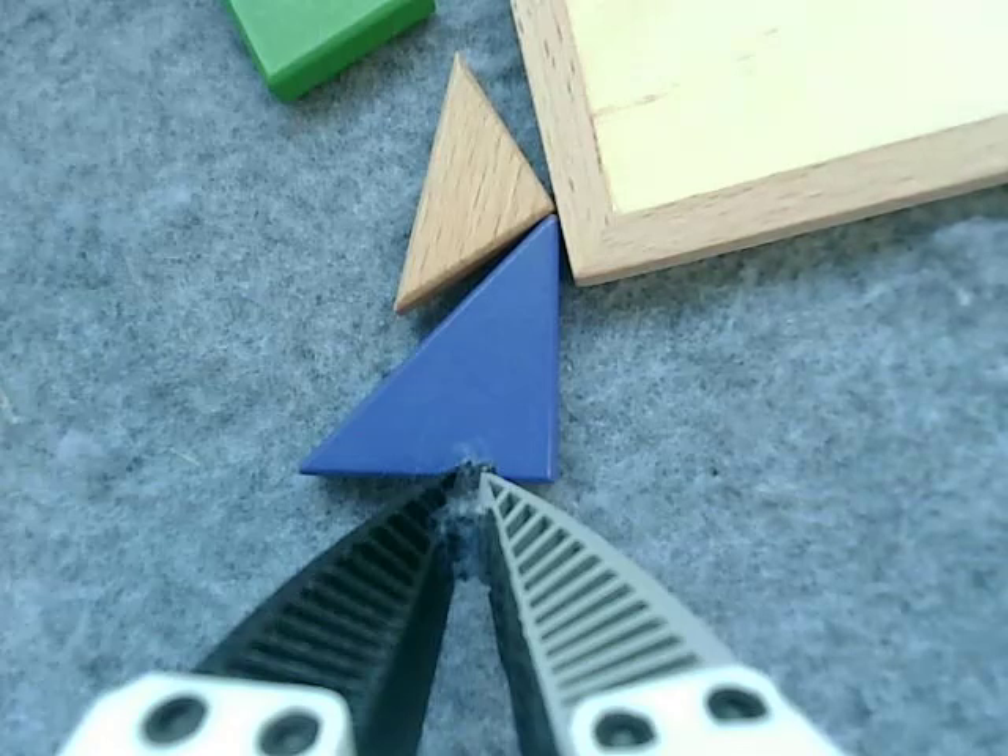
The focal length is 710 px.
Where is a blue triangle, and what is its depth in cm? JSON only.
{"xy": [474, 397], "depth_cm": 12.2}
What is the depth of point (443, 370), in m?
0.123
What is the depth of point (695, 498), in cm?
12.5
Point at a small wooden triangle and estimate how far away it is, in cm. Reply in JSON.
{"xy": [484, 197], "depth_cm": 12.4}
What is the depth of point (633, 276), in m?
0.128
